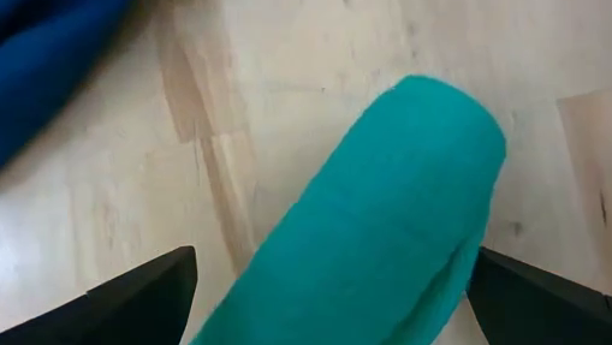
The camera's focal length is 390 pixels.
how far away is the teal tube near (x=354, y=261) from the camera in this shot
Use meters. 0.095
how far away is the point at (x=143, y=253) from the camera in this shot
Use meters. 0.121
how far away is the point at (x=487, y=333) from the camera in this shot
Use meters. 0.095
